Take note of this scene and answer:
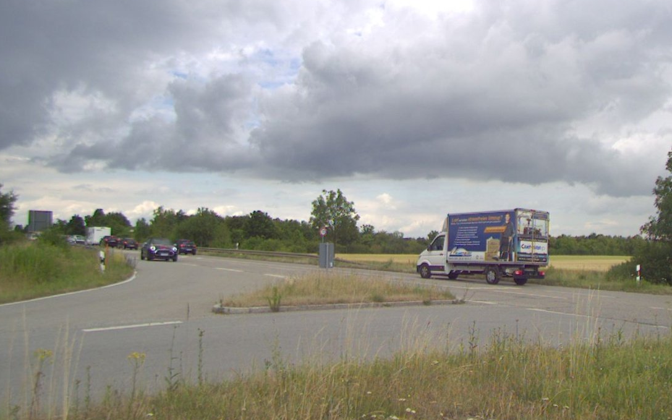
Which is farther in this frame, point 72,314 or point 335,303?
point 335,303

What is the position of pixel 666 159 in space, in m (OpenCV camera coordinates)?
(16.57, -2.43, 28.76)

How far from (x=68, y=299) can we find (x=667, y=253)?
95.4 ft

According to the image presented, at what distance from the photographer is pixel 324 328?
9687 millimetres

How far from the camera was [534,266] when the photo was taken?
79.1 feet

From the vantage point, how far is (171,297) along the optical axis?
1467cm

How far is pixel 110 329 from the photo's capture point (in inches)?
381

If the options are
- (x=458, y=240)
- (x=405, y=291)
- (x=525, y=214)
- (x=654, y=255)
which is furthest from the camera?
(x=654, y=255)

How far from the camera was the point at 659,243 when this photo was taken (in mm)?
30783

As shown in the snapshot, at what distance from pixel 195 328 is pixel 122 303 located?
14.6 feet

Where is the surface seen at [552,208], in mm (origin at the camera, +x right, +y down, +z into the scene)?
(9133, -84, 24723)

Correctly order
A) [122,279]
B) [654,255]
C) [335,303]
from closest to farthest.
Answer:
[335,303] < [122,279] < [654,255]

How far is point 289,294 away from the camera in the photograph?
42.6ft

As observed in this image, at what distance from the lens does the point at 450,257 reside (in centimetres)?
2761

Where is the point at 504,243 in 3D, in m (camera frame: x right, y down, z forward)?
(7.09, 1.34, 24.74)

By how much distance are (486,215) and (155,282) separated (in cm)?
1377

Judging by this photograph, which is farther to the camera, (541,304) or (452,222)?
(452,222)

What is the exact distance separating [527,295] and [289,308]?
281 inches

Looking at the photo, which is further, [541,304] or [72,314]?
[541,304]

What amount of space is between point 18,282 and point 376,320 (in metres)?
13.5

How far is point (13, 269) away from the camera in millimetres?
20191

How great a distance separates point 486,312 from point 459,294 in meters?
4.10

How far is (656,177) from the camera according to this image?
105ft
